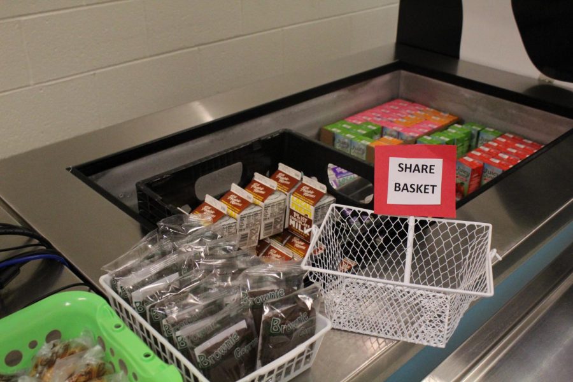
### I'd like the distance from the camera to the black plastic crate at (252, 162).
148.6 cm

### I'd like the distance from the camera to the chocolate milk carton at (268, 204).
135.9 cm

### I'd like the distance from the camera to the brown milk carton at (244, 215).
131.6 cm

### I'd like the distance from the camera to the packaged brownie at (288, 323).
100.8 cm

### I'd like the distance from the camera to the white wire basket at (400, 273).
122.9 cm

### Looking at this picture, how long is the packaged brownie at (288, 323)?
11.9 cm

